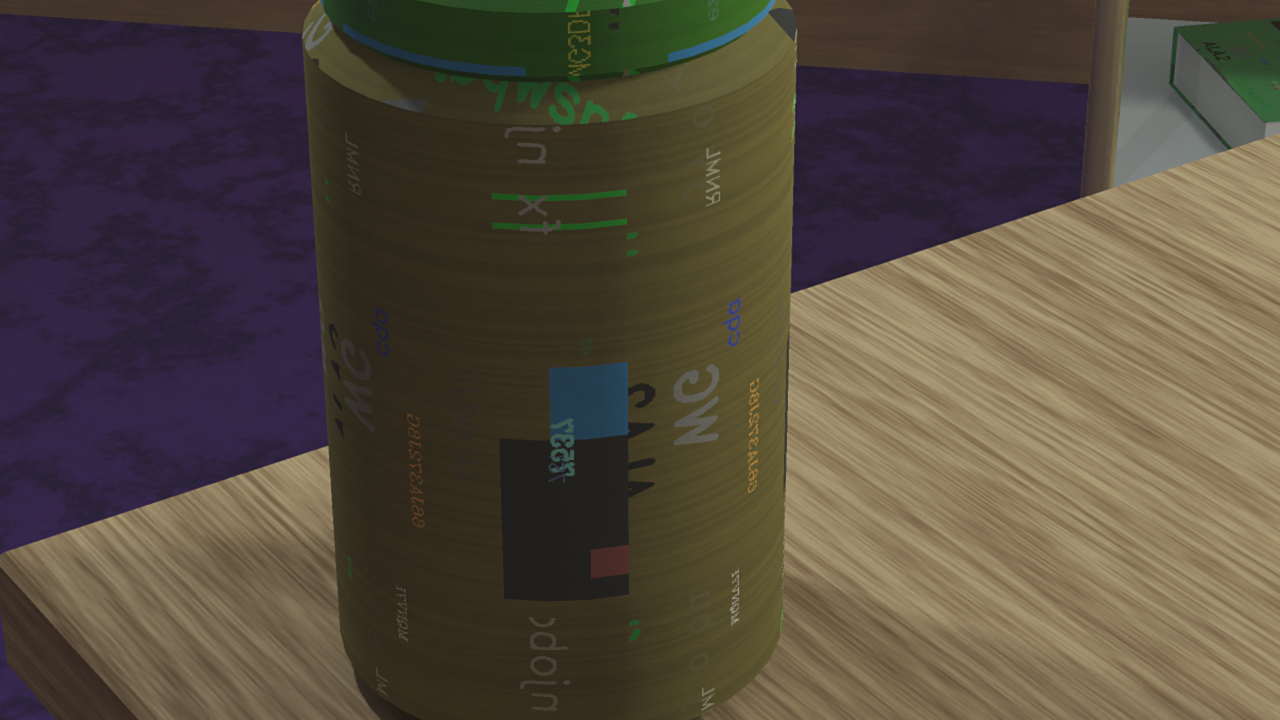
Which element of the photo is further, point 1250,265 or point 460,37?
point 1250,265

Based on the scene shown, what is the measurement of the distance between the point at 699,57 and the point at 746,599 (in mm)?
109

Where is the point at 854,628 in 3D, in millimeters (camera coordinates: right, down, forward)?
(42, 53, 572)

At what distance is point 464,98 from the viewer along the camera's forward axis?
472 mm

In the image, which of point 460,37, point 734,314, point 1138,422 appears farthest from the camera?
point 1138,422

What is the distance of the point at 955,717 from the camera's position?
0.546m

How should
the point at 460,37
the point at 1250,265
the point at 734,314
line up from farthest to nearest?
the point at 1250,265 → the point at 734,314 → the point at 460,37

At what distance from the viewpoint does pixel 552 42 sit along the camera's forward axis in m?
0.466

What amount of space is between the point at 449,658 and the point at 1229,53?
1186 millimetres

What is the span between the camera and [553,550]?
50.8 centimetres

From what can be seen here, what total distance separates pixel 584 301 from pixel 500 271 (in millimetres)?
15

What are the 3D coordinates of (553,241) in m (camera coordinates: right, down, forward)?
(-0.014, -0.020, 0.479)

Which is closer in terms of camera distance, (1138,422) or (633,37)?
(633,37)

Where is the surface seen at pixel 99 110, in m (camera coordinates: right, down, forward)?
(-0.557, -0.257, 2.999)

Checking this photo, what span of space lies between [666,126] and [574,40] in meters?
0.022

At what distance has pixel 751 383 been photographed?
1.684 ft

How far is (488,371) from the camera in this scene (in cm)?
49.2

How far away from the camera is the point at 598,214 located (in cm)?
47.8

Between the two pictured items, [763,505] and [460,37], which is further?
[763,505]

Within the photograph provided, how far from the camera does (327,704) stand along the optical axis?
55.0cm

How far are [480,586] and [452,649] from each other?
0.016m

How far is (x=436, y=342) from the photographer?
1.619ft

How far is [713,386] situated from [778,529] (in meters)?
0.049
